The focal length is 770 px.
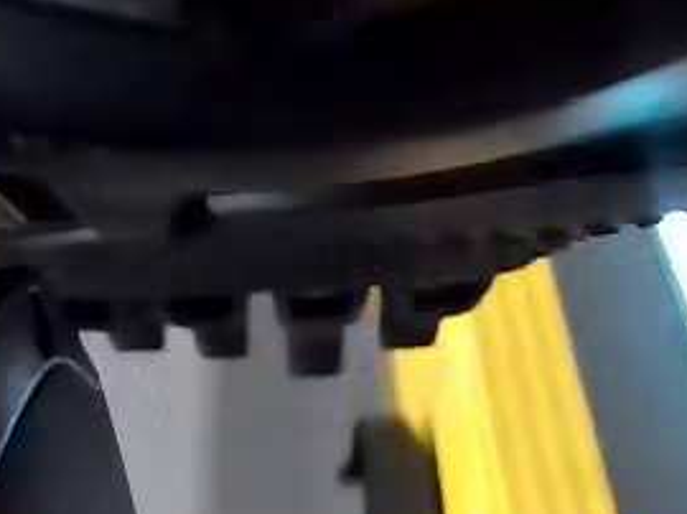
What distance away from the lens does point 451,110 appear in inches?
2.52

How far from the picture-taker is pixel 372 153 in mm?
65

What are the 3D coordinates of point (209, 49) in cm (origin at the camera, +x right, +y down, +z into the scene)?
(-1.0, -1.5, 6.0)

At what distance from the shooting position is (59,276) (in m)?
0.084

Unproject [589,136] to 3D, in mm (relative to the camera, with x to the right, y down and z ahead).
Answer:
(19, -9, 70)

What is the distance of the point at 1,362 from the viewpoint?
61mm

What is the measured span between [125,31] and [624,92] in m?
0.038

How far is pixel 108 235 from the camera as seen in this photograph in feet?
0.247

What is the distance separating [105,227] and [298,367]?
0.050 metres

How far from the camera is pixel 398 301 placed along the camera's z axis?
0.351 feet

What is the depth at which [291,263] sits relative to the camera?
8.6cm

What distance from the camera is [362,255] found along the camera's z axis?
0.085m

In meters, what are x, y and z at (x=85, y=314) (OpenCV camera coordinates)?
(-0.033, 0.007, 0.095)

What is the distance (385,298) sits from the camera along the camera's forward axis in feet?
0.357

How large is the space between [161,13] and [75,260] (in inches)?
1.27

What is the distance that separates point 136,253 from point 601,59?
45 millimetres
